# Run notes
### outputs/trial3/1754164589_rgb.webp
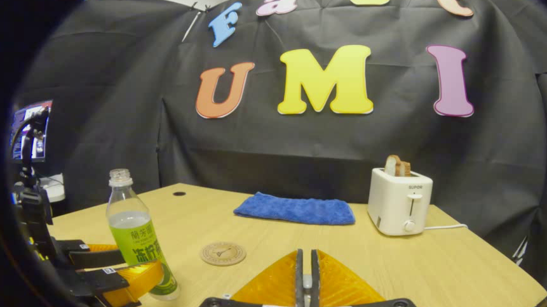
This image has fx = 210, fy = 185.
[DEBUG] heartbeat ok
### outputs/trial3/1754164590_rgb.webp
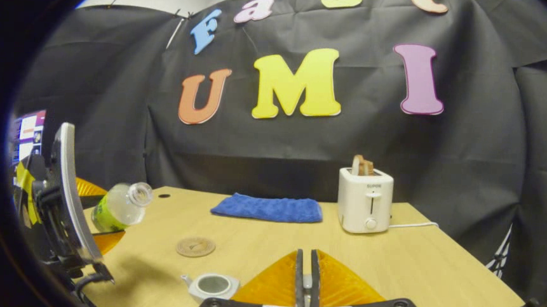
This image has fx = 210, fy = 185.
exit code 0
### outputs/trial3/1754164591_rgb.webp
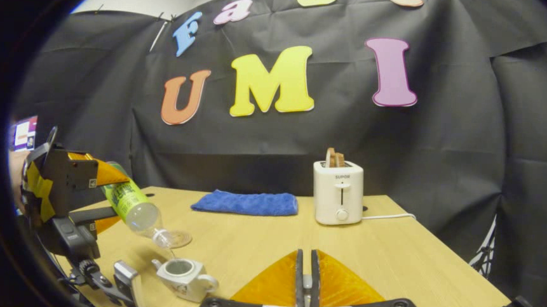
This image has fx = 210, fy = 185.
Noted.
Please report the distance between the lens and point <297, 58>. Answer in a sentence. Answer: Judging by eye, point <297, 58> is 28.7 inches from the camera.
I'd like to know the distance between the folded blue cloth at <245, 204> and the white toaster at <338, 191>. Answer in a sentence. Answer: A string stretched from the folded blue cloth at <245, 204> to the white toaster at <338, 191> would measure 12.8 inches.
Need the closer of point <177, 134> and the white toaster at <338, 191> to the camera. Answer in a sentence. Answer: Weighing point <177, 134> against the white toaster at <338, 191> for camera distance, the nearer is the white toaster at <338, 191>.
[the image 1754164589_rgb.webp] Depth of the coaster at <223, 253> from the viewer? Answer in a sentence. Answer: From where the picture was taken, the coaster at <223, 253> is about 13.9 inches away.
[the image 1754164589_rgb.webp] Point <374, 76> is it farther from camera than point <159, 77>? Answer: Nope.
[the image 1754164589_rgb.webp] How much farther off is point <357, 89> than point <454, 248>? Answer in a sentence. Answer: Relative to point <454, 248>, point <357, 89> is further back by 15.0 inches.
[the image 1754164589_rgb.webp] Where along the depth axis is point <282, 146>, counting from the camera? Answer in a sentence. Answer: Along the camera's viewing axis, point <282, 146> is 30.2 inches out.
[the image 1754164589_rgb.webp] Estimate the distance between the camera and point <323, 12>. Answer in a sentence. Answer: The range from the camera to point <323, 12> is 27.6 inches.
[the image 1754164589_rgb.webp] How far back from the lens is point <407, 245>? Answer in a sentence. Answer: The estimated depth of point <407, 245> from the camera is 13.3 inches.
